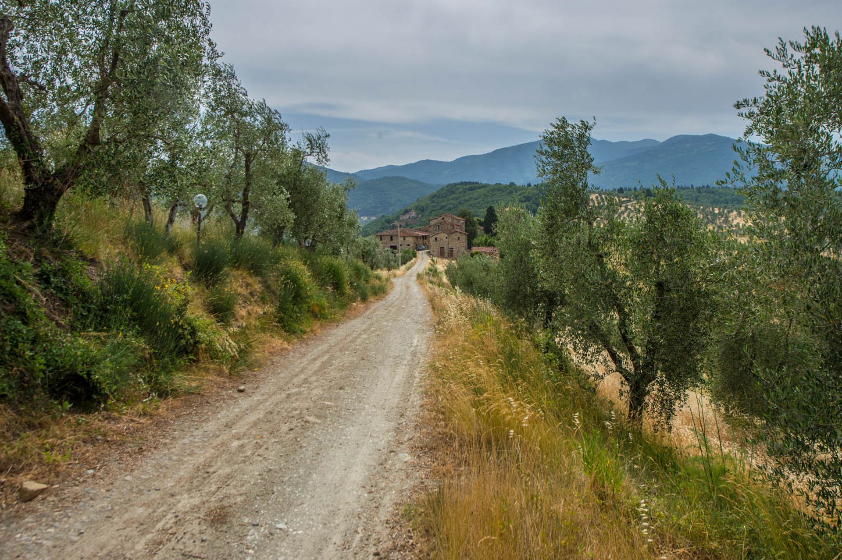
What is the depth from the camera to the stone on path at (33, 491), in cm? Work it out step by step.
Opposite edges: (20, 499), (47, 484)
Physical size across the view ≈ 27.0 cm
Size in the image = √((47 - 20)² + (499 - 484)²) = 31 px
Focal length ≈ 380 px
Distance from the camera = focal length × physical size / size in the image = 380 × 27.0 / 31 = 331.0 cm
